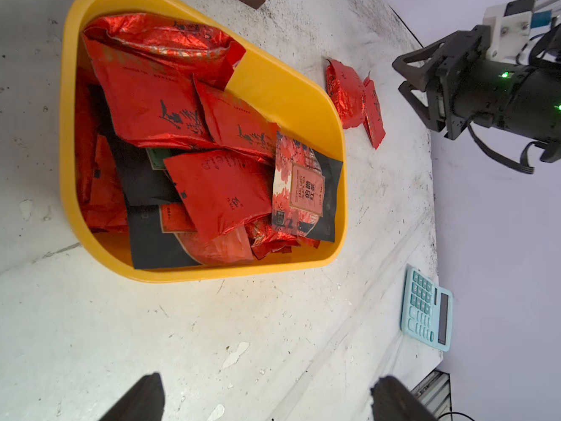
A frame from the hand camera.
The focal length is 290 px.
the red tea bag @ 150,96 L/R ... Left.
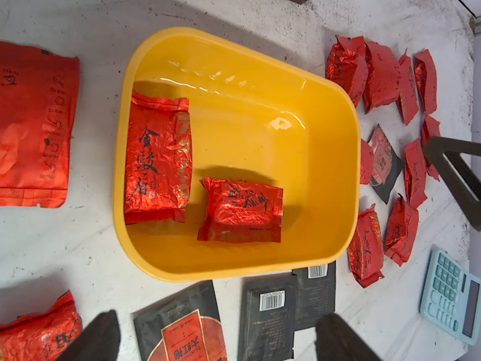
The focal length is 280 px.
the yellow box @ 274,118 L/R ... Right.
